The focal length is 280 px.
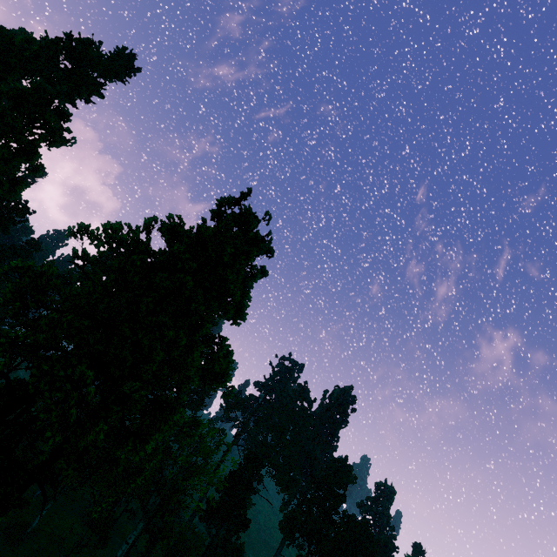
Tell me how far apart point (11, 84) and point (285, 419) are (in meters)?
75.5

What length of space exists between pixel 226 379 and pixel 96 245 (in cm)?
1196

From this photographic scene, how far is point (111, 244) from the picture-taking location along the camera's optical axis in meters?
10.5

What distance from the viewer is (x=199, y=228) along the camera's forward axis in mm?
14836

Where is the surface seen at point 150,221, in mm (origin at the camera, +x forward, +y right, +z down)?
(13633, -6284, -2790)

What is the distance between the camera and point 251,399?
256ft

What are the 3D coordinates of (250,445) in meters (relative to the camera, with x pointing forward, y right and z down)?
(75.81, -7.70, 45.37)

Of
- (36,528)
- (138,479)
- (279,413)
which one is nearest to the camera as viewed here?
(138,479)

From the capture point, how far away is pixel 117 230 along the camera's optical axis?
1073 cm

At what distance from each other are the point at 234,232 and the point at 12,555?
4671 centimetres

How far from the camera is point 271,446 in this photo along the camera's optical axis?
6938 cm

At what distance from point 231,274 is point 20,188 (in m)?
14.1

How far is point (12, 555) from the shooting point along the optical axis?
3194 centimetres

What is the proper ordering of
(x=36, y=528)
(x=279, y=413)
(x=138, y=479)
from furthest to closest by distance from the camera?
(x=279, y=413), (x=36, y=528), (x=138, y=479)

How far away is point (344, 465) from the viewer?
62750 millimetres

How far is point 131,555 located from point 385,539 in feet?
207

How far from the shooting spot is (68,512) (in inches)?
1863

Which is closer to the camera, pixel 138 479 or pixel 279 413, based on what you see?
pixel 138 479

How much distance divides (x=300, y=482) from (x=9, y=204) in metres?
87.3

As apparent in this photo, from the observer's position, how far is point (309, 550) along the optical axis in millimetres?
52688

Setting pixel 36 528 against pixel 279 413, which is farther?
pixel 279 413

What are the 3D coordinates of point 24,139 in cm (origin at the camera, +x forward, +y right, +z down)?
(1584, -1443, -789)
